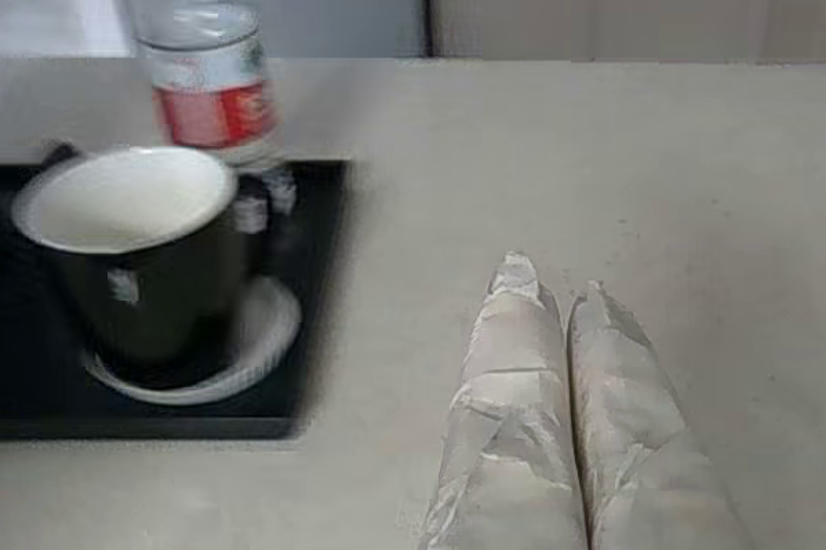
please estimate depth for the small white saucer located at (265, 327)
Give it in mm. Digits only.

467

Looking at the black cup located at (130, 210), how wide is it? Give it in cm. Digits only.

9

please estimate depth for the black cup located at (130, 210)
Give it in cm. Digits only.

42

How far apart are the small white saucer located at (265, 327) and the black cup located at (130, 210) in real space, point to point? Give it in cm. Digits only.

9

